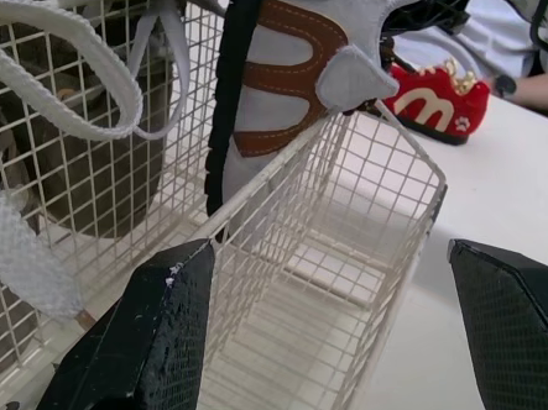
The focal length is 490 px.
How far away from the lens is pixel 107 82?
16.3 cm

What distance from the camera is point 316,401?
0.876 ft

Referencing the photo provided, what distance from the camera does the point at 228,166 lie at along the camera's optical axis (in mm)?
213

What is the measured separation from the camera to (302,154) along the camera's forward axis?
0.671 feet

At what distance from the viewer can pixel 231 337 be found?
29.2cm

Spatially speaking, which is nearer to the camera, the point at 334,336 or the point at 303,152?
the point at 303,152

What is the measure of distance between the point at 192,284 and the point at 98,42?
0.100m

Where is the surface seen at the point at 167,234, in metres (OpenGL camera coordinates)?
(-0.075, -0.021, -0.347)

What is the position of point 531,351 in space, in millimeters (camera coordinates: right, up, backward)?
(37, -21, -67)

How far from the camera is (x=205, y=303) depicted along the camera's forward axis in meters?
0.094

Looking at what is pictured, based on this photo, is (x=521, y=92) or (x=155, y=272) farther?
(x=521, y=92)

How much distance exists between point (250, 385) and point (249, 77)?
17.0 cm

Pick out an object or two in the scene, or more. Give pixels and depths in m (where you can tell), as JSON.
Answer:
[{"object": "wire wall", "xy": [278, 201]}, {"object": "red small shoe", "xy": [431, 106], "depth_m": 0.540}]

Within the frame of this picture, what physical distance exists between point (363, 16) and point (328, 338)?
20.1 centimetres

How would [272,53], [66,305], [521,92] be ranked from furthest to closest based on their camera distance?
[521,92] → [272,53] → [66,305]

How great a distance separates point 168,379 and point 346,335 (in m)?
0.255

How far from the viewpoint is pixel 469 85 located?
1.745ft

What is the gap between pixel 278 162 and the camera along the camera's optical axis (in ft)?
0.554
